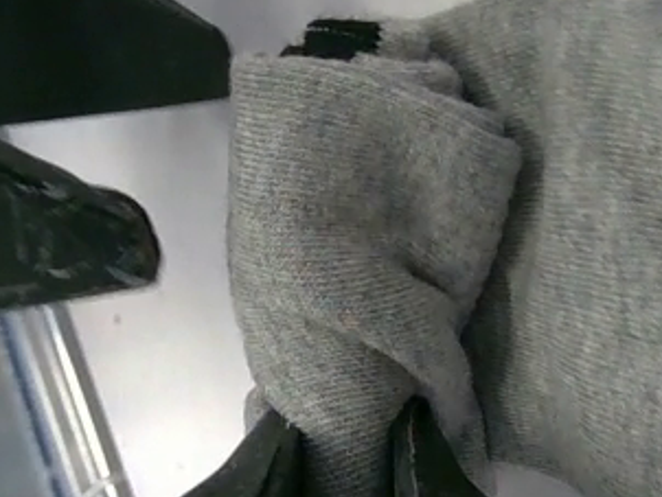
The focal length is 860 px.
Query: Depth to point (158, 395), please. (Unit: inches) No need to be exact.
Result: 11
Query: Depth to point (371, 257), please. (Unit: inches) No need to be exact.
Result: 5
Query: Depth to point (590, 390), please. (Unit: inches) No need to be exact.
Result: 5
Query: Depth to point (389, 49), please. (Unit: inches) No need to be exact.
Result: 5
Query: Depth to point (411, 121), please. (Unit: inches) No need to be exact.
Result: 5
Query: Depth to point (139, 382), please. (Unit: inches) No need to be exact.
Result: 11
